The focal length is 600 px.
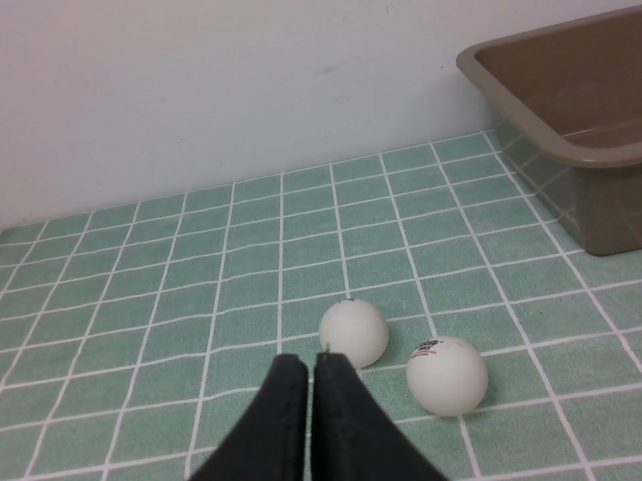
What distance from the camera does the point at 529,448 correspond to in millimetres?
282

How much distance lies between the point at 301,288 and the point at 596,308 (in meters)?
0.18

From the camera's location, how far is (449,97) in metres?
0.54

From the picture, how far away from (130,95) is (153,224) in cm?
11.0

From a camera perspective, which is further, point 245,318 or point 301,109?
point 301,109

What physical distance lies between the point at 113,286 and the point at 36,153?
0.539ft

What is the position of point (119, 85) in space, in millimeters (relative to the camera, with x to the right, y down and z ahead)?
(-168, -129, 499)

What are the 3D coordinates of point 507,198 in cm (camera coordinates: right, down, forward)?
(14.0, -3.2, 46.4)

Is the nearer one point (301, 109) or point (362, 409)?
point (362, 409)

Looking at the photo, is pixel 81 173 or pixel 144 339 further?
pixel 81 173

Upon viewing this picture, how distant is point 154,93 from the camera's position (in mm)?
506

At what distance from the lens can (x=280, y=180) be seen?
54.7 cm

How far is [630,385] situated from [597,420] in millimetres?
30

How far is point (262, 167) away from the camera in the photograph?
21.82 inches

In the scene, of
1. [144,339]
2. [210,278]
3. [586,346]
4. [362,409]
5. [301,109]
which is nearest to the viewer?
[362,409]

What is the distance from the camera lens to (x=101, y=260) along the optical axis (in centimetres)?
47.9

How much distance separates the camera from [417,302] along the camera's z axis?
0.38 m

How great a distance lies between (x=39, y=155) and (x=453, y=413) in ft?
1.37

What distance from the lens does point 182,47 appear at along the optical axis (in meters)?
0.49

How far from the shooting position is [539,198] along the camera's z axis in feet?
1.49

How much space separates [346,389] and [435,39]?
0.46 metres

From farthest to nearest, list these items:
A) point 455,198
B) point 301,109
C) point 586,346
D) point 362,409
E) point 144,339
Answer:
point 301,109 → point 455,198 → point 144,339 → point 586,346 → point 362,409

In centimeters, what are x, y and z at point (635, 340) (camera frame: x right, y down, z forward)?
(16.6, 5.3, 32.7)
